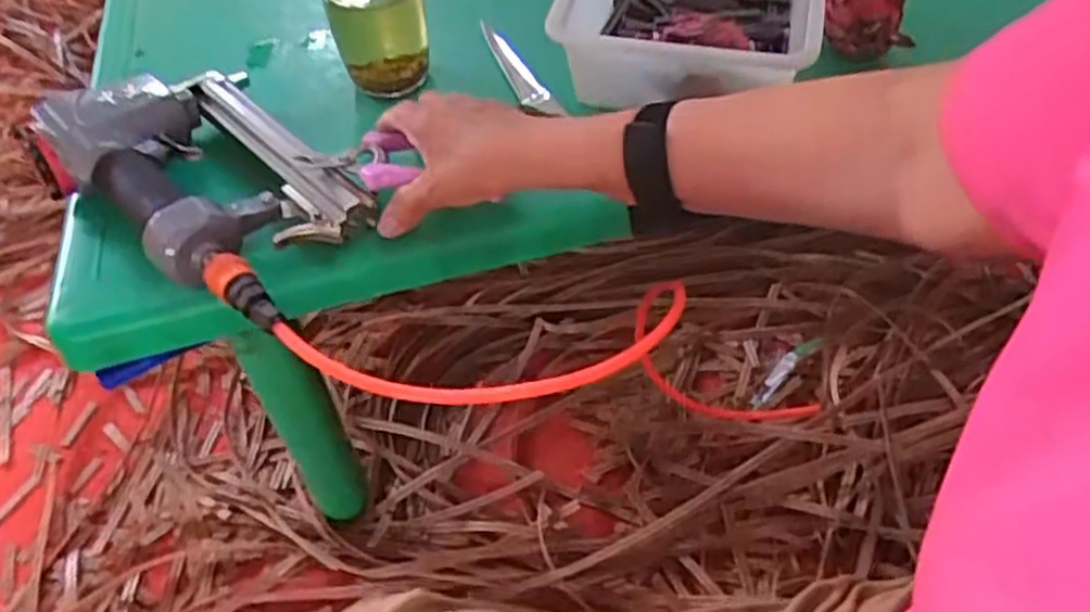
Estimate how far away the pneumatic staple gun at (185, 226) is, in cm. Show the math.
Edges: (47, 159), (354, 159)
Real size ~ 21.4 cm
Size in the image = 354 - 47 = 307 px
Focal length ~ 820 px
Distance from the camera = focal length * real size / size in the image = 820 * 21.4 / 307 = 57.2 cm
